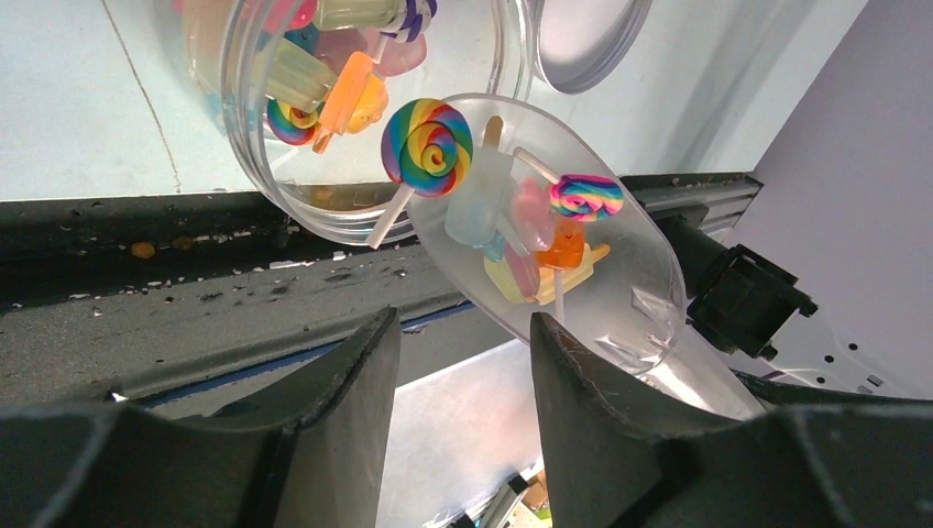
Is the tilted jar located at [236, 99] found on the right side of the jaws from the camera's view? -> no
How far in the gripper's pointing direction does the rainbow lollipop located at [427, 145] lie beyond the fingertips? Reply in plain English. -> Measured along the approach axis, the fingertips are short of the rainbow lollipop located at [427, 145] by 2.4 cm.
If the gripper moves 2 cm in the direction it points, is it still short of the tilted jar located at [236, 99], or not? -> no
